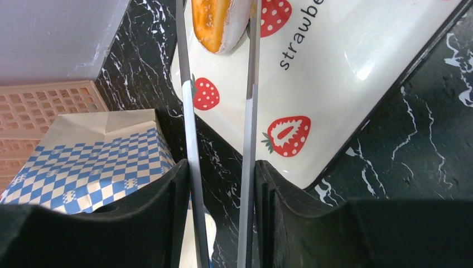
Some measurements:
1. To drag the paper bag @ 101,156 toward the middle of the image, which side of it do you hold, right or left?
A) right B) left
A
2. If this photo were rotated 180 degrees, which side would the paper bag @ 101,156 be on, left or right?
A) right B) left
A
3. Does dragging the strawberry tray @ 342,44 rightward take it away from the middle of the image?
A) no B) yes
B
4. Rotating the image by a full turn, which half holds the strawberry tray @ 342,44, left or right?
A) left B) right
B
